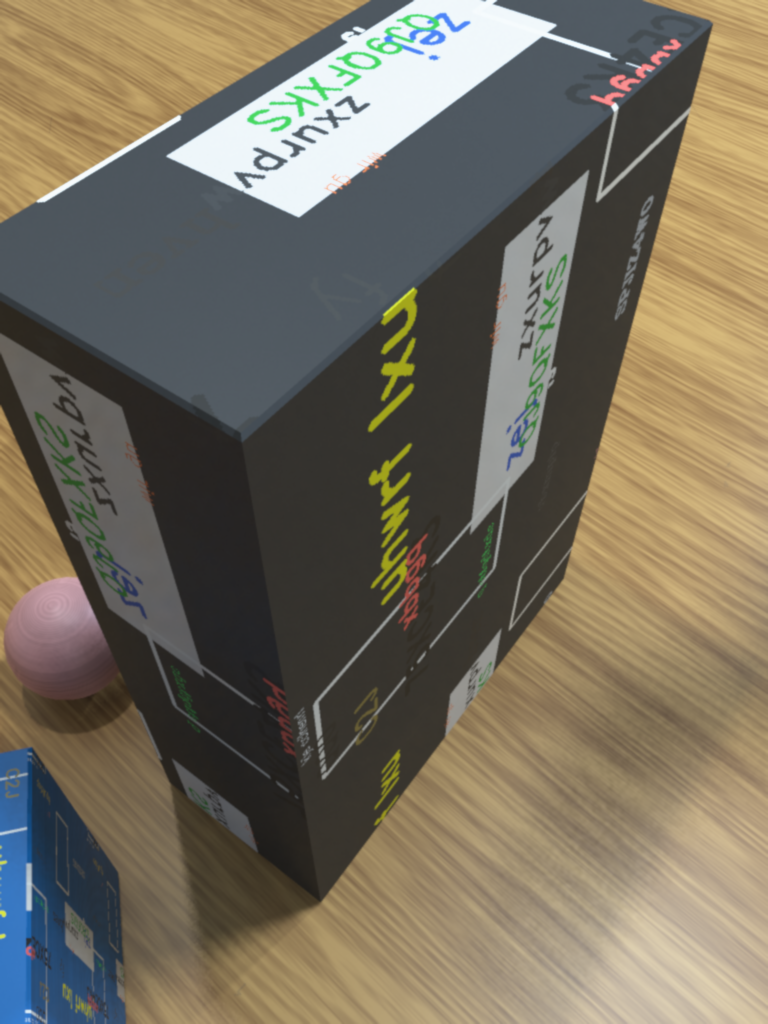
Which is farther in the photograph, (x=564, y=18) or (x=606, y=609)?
(x=606, y=609)

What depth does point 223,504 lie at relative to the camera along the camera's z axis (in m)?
0.146

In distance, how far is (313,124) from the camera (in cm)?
17.8

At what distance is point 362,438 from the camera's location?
160mm

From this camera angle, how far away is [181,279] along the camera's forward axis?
150mm

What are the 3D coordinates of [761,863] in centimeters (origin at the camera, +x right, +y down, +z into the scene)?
(12.2, 11.4, 30.7)

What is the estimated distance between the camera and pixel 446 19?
0.205m

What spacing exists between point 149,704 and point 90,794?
7.7 cm

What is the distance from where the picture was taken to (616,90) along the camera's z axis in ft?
0.611

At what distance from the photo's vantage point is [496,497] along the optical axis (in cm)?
24.3

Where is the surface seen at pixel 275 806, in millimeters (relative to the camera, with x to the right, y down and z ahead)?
(-29, 79, 252)

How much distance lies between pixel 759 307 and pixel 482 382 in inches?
13.34

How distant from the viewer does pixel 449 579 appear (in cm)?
24.3

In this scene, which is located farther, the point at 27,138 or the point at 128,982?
the point at 27,138

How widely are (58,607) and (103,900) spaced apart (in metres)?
0.095

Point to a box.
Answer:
(343,384)

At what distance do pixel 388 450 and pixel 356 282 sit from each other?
0.034 metres

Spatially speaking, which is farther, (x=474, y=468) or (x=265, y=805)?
(x=265, y=805)
